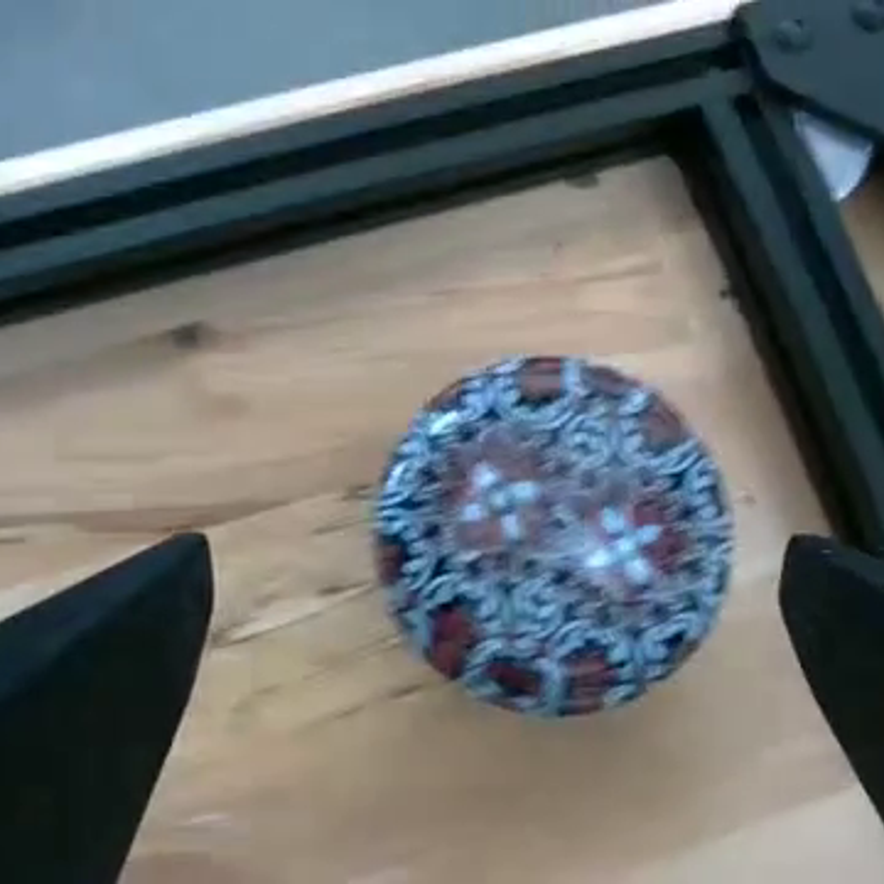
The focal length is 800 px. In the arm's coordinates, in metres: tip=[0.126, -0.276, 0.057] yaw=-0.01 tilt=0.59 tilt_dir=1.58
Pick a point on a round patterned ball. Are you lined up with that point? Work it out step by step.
Round patterned ball: pixel (551, 534)
Going straight down, the gripper lands at: (510, 586)
Offset right in the image ≈ 0.007 m
Offset up in the image ≈ 0.009 m
Image right, in the arm's axes = (cos(yaw), sin(yaw)) = (cos(-0.01), sin(-0.01)) = (1.000, -0.010)
Image up, in the arm's axes = (-sin(yaw), cos(yaw)) = (0.010, 1.000)
Move = offset right × image right + offset up × image up = 0.007 × (1.000, -0.010) + 0.009 × (0.010, 1.000) = (0.007, 0.009) m
Target = tip + move = (0.126, -0.276) + (0.007, 0.009) = (0.133, -0.267) m
Distance to move = √(0.007² + 0.009²) = 0.011 m
Lined up (within 0.02 m)? 0.011 < 0.02, so yes
